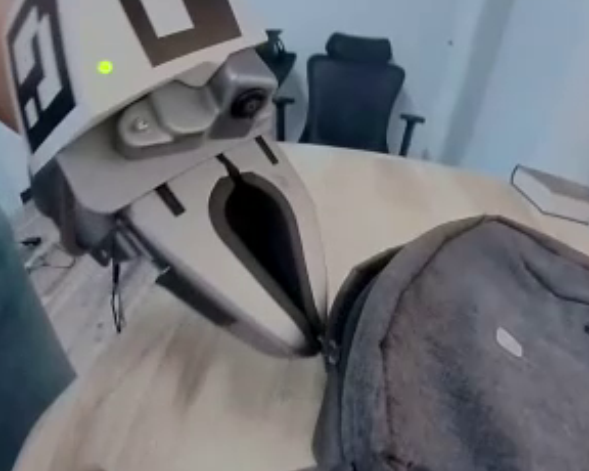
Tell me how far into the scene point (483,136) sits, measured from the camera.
About 124.8 cm from the camera.

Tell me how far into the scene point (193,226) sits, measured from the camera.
About 12.6 cm from the camera.

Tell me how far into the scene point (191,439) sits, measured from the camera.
About 14.4 cm from the camera.

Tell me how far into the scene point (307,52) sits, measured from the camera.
About 166.4 cm from the camera.

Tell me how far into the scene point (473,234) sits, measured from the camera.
About 22.1 cm from the camera.

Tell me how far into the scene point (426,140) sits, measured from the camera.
About 147.6 cm from the camera.

